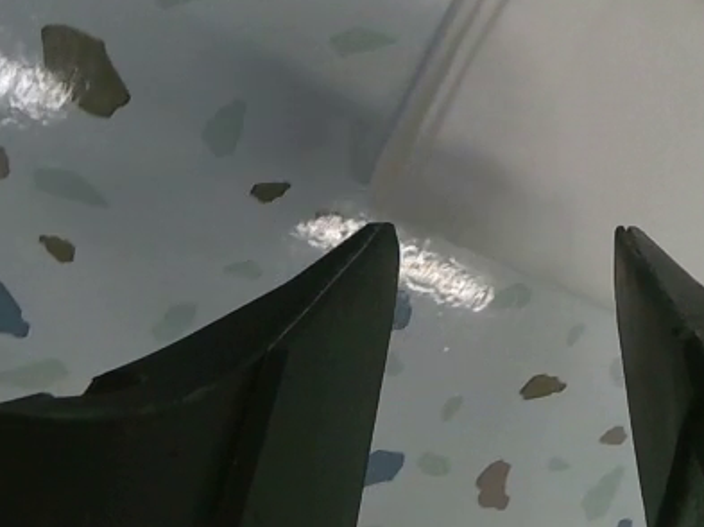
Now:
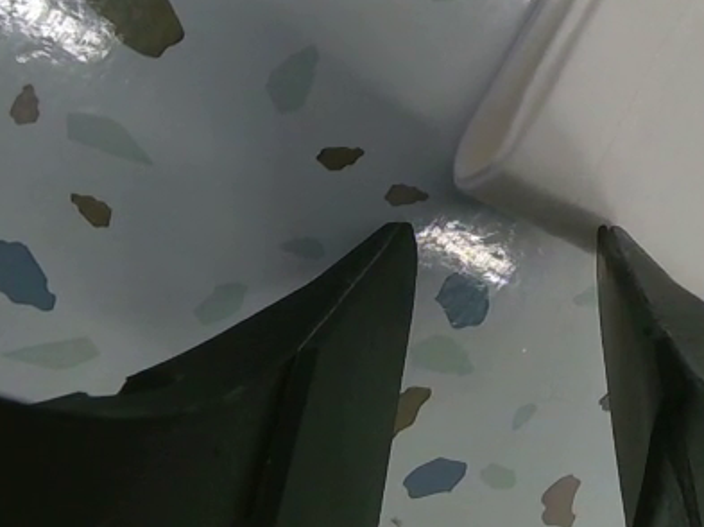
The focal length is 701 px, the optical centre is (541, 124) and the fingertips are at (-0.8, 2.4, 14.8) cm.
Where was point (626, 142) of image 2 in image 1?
[518, 162]
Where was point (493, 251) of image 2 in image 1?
[411, 263]
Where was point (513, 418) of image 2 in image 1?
[442, 410]
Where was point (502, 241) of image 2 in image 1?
[418, 254]
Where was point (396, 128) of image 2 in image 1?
[317, 162]
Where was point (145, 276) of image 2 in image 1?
[106, 303]
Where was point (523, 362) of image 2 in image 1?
[447, 360]
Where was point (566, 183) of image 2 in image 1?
[469, 201]
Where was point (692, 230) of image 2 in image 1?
[585, 235]
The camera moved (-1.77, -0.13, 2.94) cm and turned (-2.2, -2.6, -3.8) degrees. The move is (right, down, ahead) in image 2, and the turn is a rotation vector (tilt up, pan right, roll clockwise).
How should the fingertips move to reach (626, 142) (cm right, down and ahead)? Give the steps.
Same point in image 1: (518, 162)
Lens distortion: small
Corrected for the turn = (518, 162) rotated by (2.2, 2.6, 3.8) degrees = (548, 134)
Parallax in x = 548 - 626 = -78 px
Pixels from centre = 548 - 541 = 7 px
Depth = (focal length * move right - pixels from centre * move ahead) / parallax = (701 * (-1.77) - 7 * 2.94) / (-78) = (-1240.77 - 20.58) / (-78) = -1261.35 / (-78) = 16.2 cm
Right of the camera = (x - centre x) * depth / focal length = (626 - 541) * 16.2 / 701 = 2.0 cm
Down from the camera = (y - centre y) * depth / focal length = (142 - 124) * 16.2 / 701 = 0.4 cm
Offset = (right, down, depth) - fingertips = (2.0, 0.4, 16.2) - (-0.8, 2.4, 14.8) = (2.8, -2.0, 1.4) cm
Is that point where the fingertips would close? no
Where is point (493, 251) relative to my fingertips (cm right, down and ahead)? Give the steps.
Same point in image 1: (411, 263)
Lens distortion: small
Corrected for the turn = (411, 263) rotated by (2.2, 2.6, 3.8) degrees = (436, 227)
Parallax in x = 436 - 493 = -57 px
Pixels from centre = 436 - 541 = -105 px
Depth = (focal length * move right - pixels from centre * move ahead) / parallax = (701 * (-1.77) - (-105) * 2.94) / (-57) = (-1240.77 - (-308.7)) / (-57) = -932.07 / (-57) = 16.4 cm
Right of the camera = (x - centre x) * depth / focal length = (493 - 541) * 16.4 / 701 = -1.1 cm
Down from the camera = (y - centre y) * depth / focal length = (251 - 124) * 16.4 / 701 = 3.0 cm
Offset = (right, down, depth) - fingertips = (-1.1, 3.0, 16.4) - (-0.8, 2.4, 14.8) = (-0.3, 0.6, 1.6) cm
Is that point where the fingertips would close? maybe
